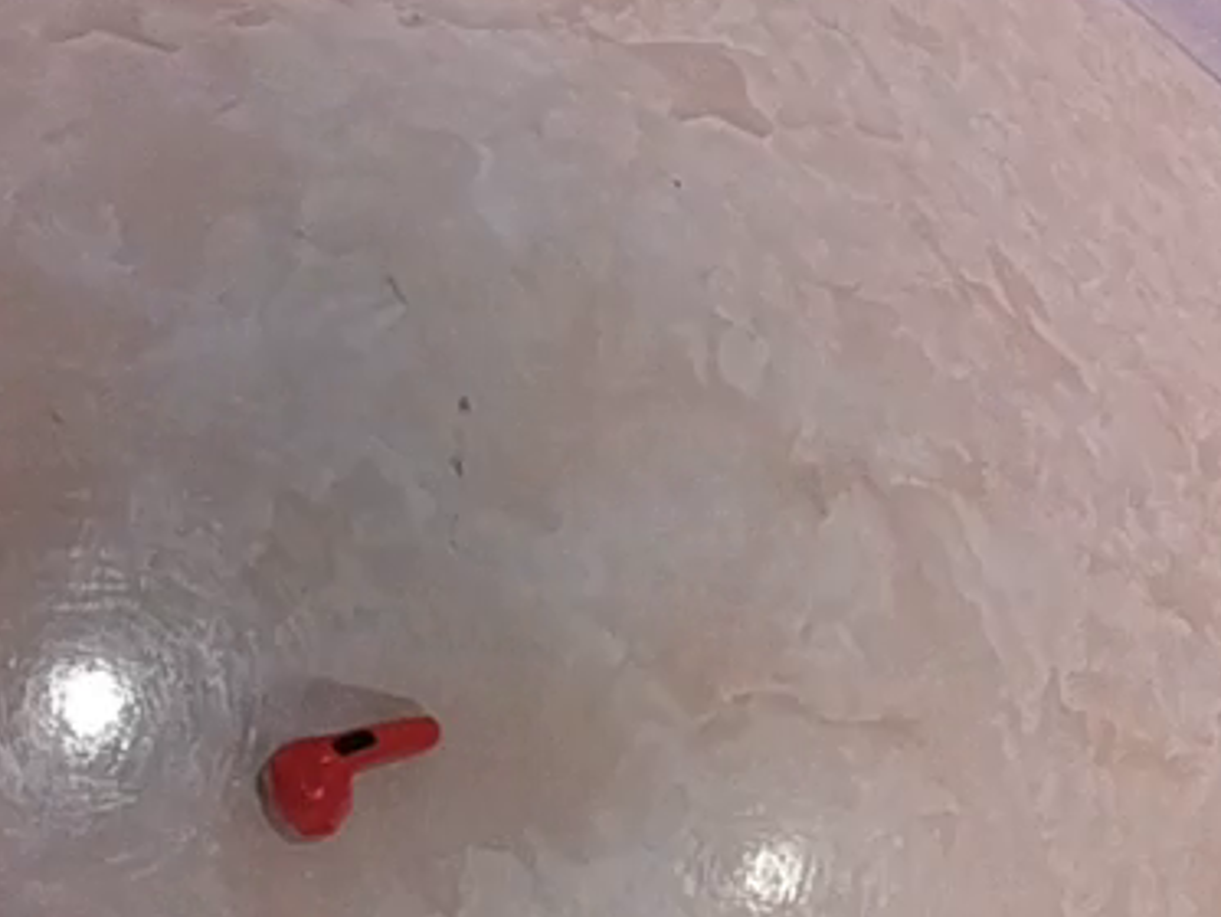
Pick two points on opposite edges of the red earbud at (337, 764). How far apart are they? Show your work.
True size ≈ 2.6 cm
Opposite edges: (276, 817), (390, 719)
Size in the image = √((390 − 276)² + (817 − 719)²) = 150 px
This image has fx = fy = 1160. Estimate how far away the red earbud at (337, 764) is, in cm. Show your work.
Distance = focal length × true size ÷ size in the image = 1160 × 2.6 ÷ 150 = 20.1 cm
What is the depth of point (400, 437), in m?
0.22
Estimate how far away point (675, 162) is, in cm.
26.9
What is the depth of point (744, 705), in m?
0.23
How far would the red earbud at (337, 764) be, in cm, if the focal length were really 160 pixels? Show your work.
Distance = focal length × true size ÷ size in the image = 160 × 2.6 ÷ 150 = 2.8 cm
